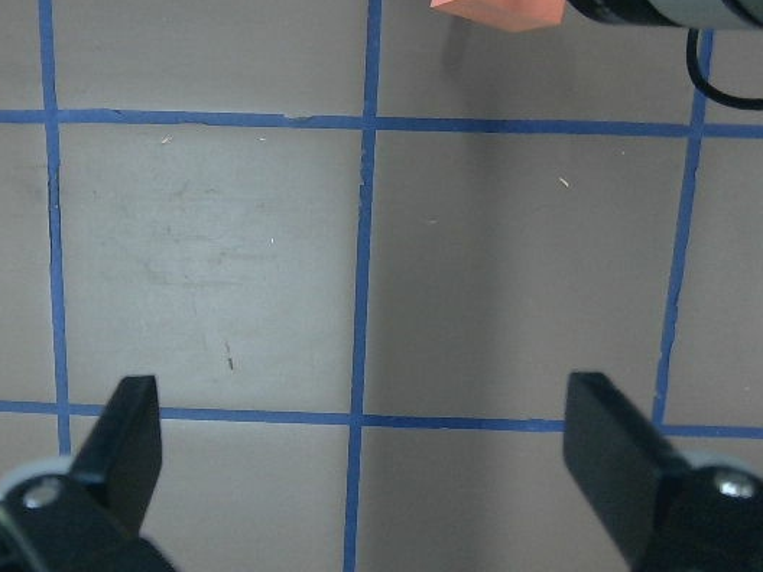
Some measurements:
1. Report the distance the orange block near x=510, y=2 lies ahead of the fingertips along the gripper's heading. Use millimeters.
244 millimeters
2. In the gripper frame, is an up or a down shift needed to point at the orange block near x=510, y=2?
up
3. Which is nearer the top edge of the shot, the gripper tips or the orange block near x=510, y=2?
the orange block near x=510, y=2
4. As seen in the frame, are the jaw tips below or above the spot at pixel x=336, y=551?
above
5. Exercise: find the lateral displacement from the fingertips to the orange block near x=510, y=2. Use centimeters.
9.3 centimeters right
